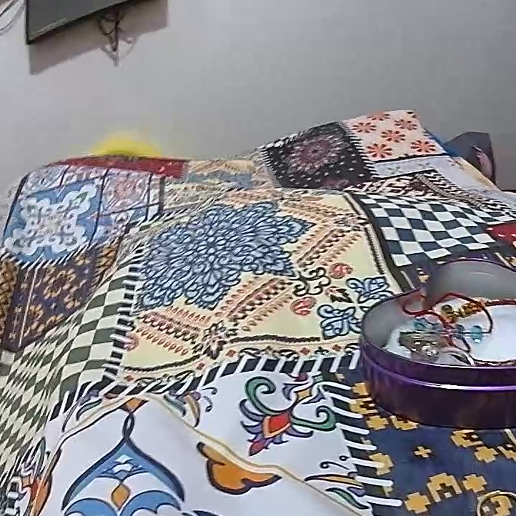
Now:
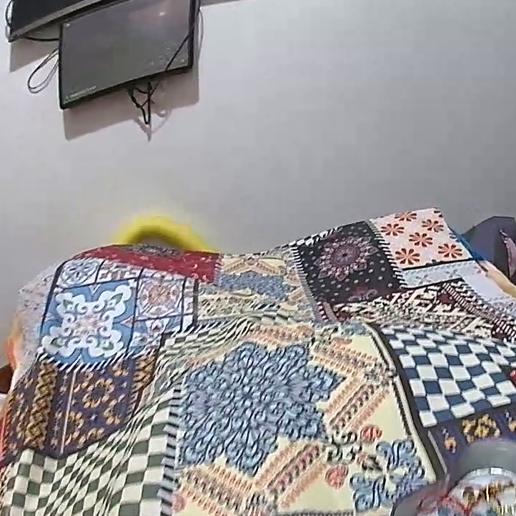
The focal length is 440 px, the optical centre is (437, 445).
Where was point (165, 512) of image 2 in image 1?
[116, 351]
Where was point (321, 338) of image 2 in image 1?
[290, 197]
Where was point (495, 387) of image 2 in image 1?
[471, 237]
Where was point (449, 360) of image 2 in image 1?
[423, 215]
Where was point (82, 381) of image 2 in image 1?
[43, 277]
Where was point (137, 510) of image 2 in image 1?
[87, 353]
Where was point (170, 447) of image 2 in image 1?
[127, 297]
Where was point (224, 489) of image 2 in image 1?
[181, 326]
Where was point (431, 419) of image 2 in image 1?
[404, 260]
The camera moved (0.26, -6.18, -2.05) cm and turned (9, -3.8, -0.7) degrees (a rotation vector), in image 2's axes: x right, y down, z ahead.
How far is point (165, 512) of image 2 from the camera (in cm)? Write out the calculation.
Same point in image 1: (116, 351)
Lens distortion: too large to triangulate
Depth by eye ≈ 22.4 cm
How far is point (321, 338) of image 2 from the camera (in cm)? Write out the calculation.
Same point in image 1: (290, 197)
Lens distortion: too large to triangulate
Depth by eye ≈ 35.9 cm
